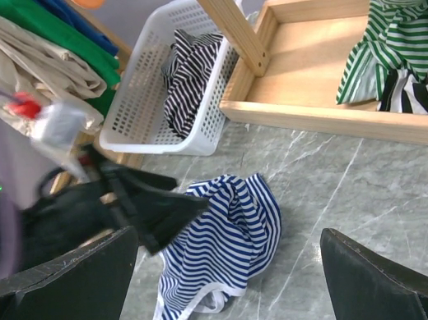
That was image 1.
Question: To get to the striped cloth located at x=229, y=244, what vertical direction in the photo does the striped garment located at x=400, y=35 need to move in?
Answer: Down.

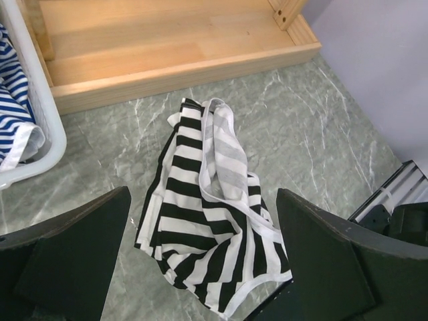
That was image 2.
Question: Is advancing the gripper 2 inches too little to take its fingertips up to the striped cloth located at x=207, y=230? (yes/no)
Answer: Yes.

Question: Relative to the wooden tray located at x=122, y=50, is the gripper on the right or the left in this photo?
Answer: Right.

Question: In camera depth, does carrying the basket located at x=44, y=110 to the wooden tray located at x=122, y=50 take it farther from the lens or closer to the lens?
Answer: Farther.

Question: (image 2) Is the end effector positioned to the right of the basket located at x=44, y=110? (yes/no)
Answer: Yes.

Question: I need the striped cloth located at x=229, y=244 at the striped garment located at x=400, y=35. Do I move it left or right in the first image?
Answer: Right.

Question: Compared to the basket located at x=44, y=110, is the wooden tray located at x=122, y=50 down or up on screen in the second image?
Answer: Up.

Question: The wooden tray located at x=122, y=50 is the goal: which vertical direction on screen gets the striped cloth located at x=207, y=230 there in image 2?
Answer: Up.

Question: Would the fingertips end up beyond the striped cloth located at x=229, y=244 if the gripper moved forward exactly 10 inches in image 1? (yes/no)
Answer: Yes.

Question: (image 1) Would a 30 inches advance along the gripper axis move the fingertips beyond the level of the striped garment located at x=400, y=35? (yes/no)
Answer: Yes.

